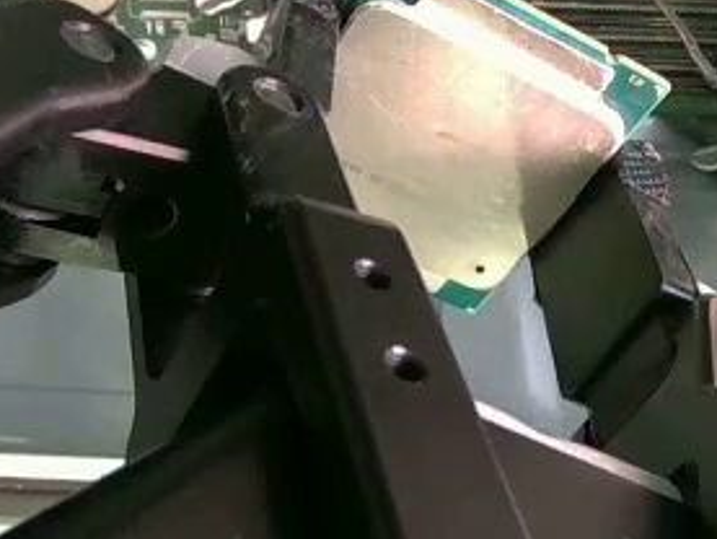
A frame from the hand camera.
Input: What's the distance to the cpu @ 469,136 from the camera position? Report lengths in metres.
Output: That's 0.142 m.
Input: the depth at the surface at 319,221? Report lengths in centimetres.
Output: 9.4 cm from the camera.
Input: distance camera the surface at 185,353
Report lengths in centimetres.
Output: It's about 10.5 cm away.
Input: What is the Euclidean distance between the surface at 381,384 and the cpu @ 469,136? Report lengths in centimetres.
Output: ~7.1 cm
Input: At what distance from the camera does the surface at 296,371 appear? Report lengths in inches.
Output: Approximately 3.3 in.
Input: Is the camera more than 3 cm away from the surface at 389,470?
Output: Yes
